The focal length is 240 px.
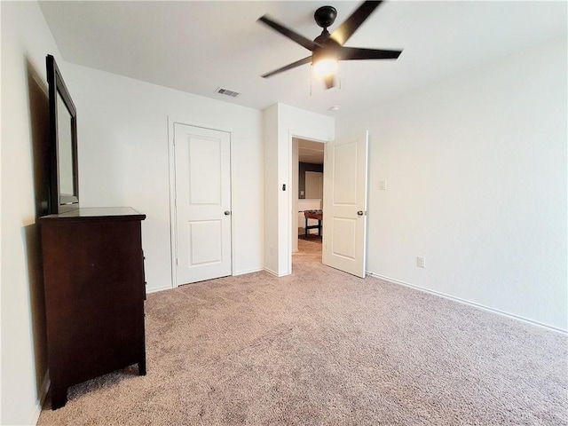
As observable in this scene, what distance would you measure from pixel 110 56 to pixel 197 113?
971 millimetres

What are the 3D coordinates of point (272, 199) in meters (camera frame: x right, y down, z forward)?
(-0.16, -0.19, 3.35)

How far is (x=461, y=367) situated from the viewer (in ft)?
5.06

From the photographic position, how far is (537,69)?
2010mm

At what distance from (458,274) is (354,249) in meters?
1.21

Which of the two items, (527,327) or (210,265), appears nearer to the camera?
(527,327)

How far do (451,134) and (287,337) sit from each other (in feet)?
8.59

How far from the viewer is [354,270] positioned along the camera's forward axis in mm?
3365

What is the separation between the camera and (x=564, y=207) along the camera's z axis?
1917 mm

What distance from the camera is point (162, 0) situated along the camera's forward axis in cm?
153

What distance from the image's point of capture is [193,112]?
2.93m

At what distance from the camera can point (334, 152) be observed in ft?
12.0

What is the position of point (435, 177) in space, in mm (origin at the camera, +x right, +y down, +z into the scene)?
(1705, -405, 2674)

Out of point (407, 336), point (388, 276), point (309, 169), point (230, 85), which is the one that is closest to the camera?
point (407, 336)

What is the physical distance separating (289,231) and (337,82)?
1932 millimetres

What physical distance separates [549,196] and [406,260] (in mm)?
1416

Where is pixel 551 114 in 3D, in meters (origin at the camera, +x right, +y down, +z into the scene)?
(2.21, -0.81, 1.96)

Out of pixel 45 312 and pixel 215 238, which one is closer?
pixel 45 312

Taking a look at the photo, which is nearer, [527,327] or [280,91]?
[527,327]

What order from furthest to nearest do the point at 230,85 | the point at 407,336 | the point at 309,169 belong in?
the point at 309,169, the point at 230,85, the point at 407,336

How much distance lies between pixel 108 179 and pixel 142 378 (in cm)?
192

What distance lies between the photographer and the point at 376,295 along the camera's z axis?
2.70m

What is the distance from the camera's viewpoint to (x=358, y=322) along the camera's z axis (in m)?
2.11
